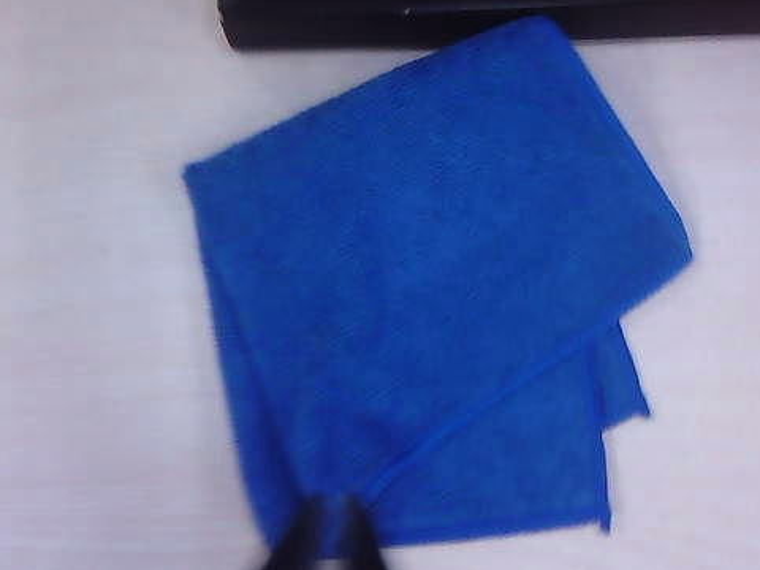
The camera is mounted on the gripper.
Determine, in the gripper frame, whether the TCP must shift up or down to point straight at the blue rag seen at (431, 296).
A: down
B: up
A
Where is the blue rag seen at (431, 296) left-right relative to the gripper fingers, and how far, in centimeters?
1.8 cm to the right
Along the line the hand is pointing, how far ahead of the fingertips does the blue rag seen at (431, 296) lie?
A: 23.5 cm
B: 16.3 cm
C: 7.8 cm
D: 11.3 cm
B
